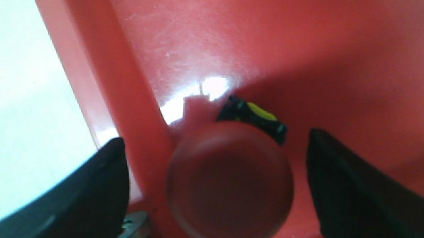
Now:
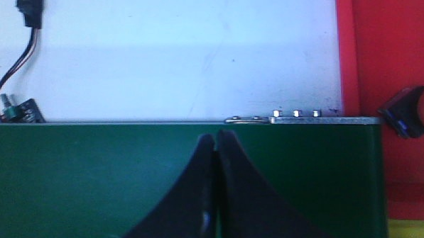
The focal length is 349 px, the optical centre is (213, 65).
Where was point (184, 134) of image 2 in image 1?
out of view
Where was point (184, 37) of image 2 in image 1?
out of view
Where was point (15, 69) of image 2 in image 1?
out of view
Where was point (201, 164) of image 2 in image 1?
on the gripper
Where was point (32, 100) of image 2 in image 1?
out of view
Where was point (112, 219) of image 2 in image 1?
out of view
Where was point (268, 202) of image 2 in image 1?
on the gripper
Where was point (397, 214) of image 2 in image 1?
out of view
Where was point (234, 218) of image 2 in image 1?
on the gripper
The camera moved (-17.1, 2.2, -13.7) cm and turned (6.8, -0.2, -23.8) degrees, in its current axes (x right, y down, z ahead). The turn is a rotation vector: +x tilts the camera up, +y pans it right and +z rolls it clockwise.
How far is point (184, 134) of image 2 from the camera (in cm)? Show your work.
Same point in image 1: out of view, so can't triangulate
Estimated depth ~ 25.2 cm
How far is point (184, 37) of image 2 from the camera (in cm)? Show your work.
Same point in image 1: out of view, so can't triangulate
Estimated depth ~ 33.4 cm
